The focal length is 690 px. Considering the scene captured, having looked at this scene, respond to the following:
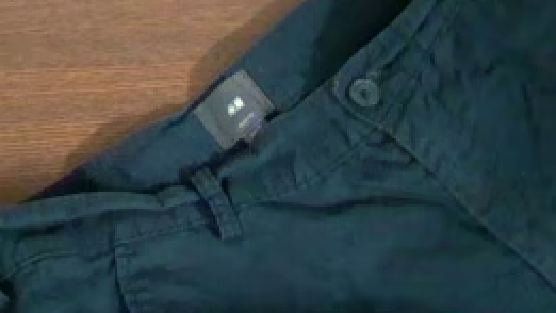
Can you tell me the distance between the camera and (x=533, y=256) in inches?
15.96

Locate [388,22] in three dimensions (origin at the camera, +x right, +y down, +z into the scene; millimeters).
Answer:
(67, -84, 442)

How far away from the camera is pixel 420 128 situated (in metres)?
0.416

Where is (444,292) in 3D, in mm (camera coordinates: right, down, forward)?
(88, 73, 388)

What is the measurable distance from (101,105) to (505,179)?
236 millimetres

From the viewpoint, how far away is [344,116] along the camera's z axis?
0.405m

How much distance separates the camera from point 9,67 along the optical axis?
366 mm

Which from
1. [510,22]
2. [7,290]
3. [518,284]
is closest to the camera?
[7,290]

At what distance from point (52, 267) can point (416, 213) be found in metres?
0.202

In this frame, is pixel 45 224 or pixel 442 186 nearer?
pixel 45 224

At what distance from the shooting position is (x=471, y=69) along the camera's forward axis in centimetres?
43.6

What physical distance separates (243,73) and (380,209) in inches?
4.33

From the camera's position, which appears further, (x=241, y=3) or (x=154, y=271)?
(x=241, y=3)

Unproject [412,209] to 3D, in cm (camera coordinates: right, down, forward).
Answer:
(7.3, 3.0, 40.1)

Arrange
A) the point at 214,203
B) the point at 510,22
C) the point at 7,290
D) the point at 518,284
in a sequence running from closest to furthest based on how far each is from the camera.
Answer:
1. the point at 7,290
2. the point at 214,203
3. the point at 518,284
4. the point at 510,22

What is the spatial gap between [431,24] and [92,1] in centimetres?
20.4

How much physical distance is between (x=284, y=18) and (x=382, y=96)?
0.253 feet

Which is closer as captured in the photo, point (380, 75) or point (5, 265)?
point (5, 265)

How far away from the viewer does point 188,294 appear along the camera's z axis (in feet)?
1.117

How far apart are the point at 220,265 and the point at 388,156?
0.120m

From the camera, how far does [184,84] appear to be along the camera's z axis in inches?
15.60

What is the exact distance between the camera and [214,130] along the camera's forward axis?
0.390 metres

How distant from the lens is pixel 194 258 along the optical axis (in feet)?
1.146
